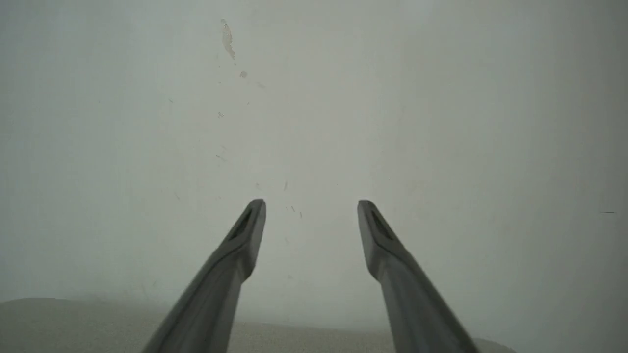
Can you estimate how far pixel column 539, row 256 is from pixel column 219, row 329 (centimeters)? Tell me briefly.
The distance of pixel column 219, row 329 from pixel column 539, row 256 is about 65.0 cm.
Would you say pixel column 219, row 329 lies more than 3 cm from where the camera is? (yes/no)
Yes
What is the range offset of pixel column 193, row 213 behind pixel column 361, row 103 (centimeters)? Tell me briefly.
The range offset of pixel column 193, row 213 beyond pixel column 361, row 103 is 8.4 cm.
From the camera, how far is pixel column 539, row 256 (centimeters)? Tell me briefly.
The z-distance from the camera to pixel column 539, row 256 is 47.4 cm.
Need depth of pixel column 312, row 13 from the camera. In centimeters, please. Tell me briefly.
Along the camera's viewing axis, pixel column 312, row 13 is 48.0 cm out.
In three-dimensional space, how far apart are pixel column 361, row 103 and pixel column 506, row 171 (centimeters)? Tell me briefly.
A string stretched from pixel column 361, row 103 to pixel column 506, row 171 would measure 31.0 cm.
